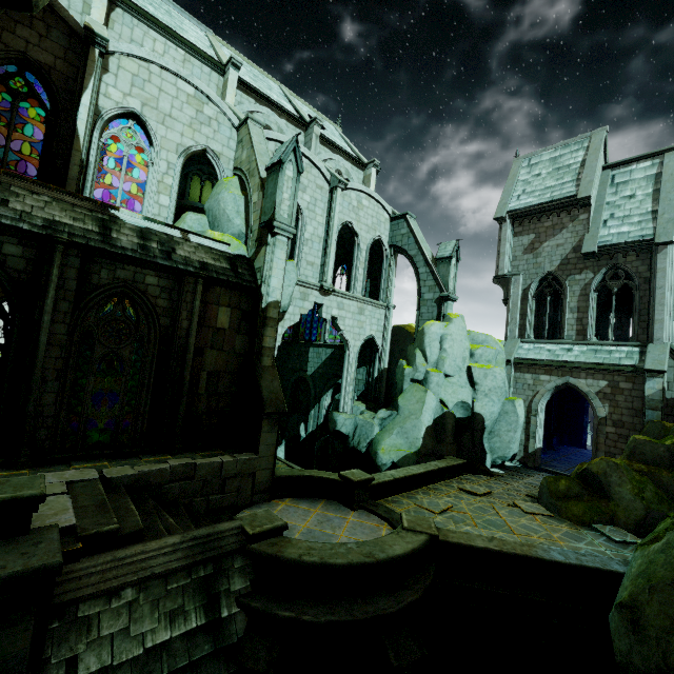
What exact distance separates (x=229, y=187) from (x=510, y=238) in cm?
1829

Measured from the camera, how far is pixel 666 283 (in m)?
16.7

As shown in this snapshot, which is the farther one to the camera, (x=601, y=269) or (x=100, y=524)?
(x=601, y=269)

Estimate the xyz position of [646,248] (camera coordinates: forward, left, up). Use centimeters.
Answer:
(1764, -1618, 466)

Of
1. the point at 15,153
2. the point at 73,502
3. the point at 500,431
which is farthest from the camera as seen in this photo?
the point at 15,153

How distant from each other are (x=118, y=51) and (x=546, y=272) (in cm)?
2381

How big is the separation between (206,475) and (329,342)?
1863 centimetres

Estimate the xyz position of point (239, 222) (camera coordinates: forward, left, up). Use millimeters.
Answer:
(14281, 4128, 4842)

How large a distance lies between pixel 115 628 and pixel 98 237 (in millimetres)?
9087

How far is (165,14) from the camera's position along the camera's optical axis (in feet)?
63.5

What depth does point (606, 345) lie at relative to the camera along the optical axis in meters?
18.3

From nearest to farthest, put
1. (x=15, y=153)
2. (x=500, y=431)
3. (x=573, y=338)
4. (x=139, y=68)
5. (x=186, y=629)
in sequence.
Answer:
(x=186, y=629) → (x=139, y=68) → (x=500, y=431) → (x=573, y=338) → (x=15, y=153)

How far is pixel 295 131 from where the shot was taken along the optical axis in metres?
22.4

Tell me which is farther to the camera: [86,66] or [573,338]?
[573,338]

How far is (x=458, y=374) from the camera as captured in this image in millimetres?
18750

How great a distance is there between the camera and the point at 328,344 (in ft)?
90.0

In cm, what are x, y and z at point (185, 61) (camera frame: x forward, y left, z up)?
(1761, 790, 1439)

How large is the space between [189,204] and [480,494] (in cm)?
2784

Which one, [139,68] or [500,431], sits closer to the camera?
[139,68]

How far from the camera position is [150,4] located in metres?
18.6

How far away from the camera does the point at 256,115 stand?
809 inches

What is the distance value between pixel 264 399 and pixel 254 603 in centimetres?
564

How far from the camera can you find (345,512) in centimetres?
1126
